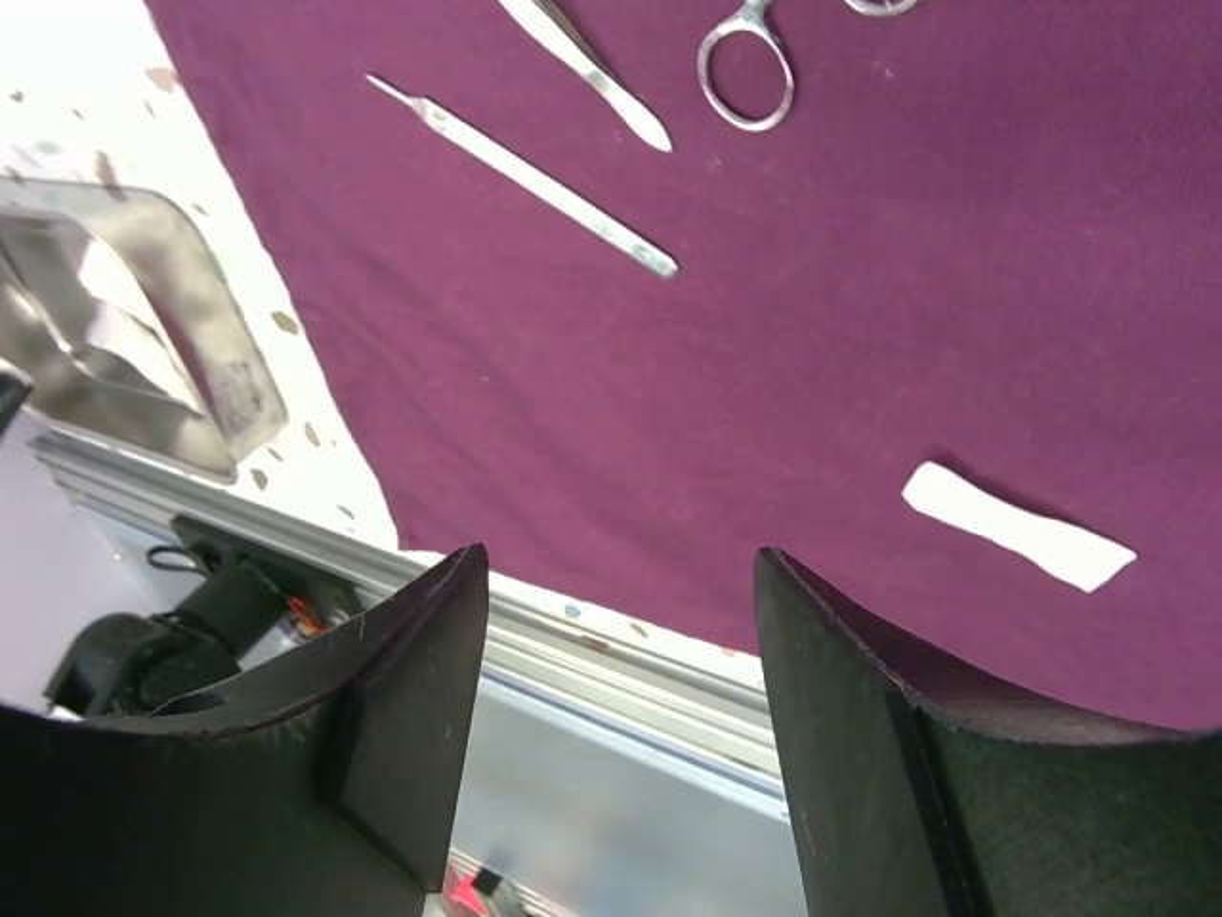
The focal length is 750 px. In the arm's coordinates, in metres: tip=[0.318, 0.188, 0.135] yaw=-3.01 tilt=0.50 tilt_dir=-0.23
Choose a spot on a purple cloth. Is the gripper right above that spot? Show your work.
Purple cloth: at (961, 268)
Spot straight below the gripper: (805, 296)
Gap right in the picture ≈ 0.042 m
Gap up in the picture ≈ 0.019 m
Picture right, in the arm's axes = (cos(yaw), sin(yaw)) = (cos(-3.01), sin(-3.01)) = (-0.991, -0.131)
Picture up, in the arm's axes = (-sin(yaw), cos(yaw)) = (0.131, -0.991)
Move = gap right * picture right + gap up * picture up = 0.042 * (-0.991, -0.131) + 0.019 * (0.131, -0.991) = (-0.039, -0.024) m
New position = tip + move = (0.318, 0.188) + (-0.039, -0.024) = (0.279, 0.164) m
Length of the move = sqrt((-0.039)^2 + (-0.024)^2) = 0.046 m
Lined up (within 0.02 m)? 0.046 >= 0.02, so no
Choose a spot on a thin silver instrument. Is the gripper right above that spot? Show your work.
Thin silver instrument: at (434, 115)
Spot straight below the gripper: (805, 296)
Gap right in the picture ≈ -0.135 m
Gap up in the picture ≈ 0.037 m
Picture right, in the arm's axes = (cos(yaw), sin(yaw)) = (cos(-3.01), sin(-3.01)) = (-0.991, -0.131)
Picture up, in the arm's axes = (-sin(yaw), cos(yaw)) = (0.131, -0.991)
Move = gap right * picture right + gap up * picture up = -0.135 * (-0.991, -0.131) + 0.037 * (0.131, -0.991) = (0.139, -0.019) m
New position = tip + move = (0.318, 0.188) + (0.139, -0.019) = (0.457, 0.169) m
Length of the move = sqrt(0.139^2 + (-0.019)^2) = 0.140 m
Lined up (within 0.02 m)? 0.140 >= 0.02, so no
